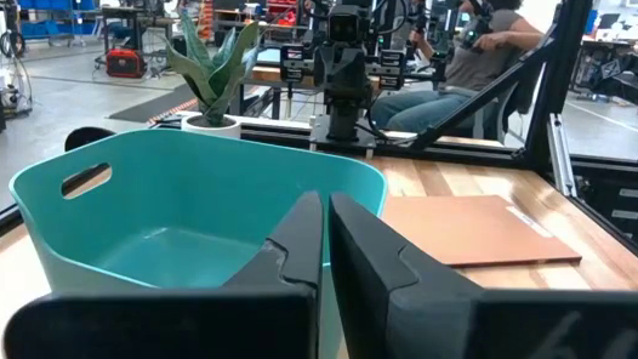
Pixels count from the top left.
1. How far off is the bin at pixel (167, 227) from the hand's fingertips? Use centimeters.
~39.6cm
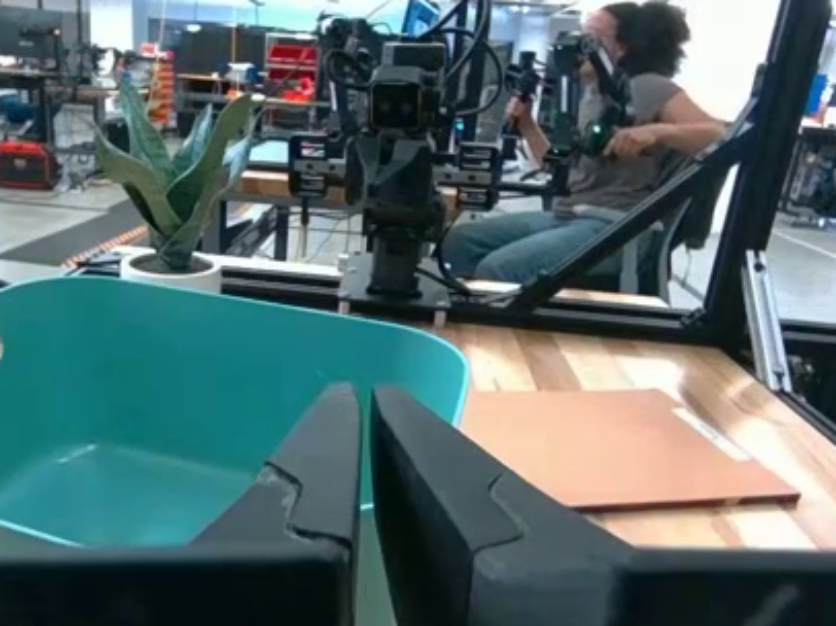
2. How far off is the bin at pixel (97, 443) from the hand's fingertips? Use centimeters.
~39.6cm
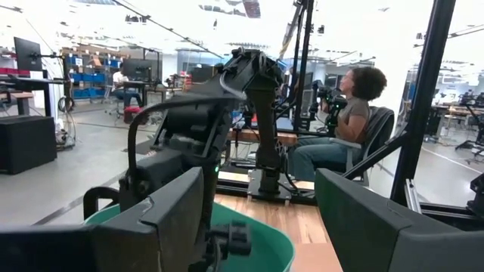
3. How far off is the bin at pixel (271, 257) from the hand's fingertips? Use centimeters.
~29.2cm
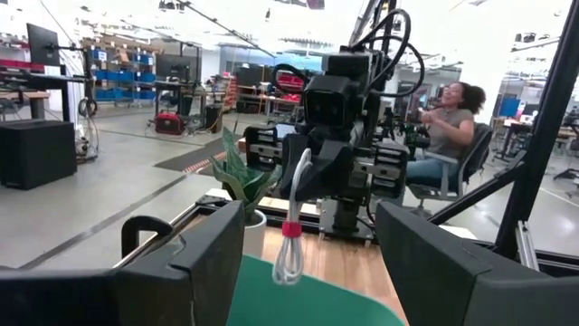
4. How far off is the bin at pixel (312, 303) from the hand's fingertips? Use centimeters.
~29.3cm
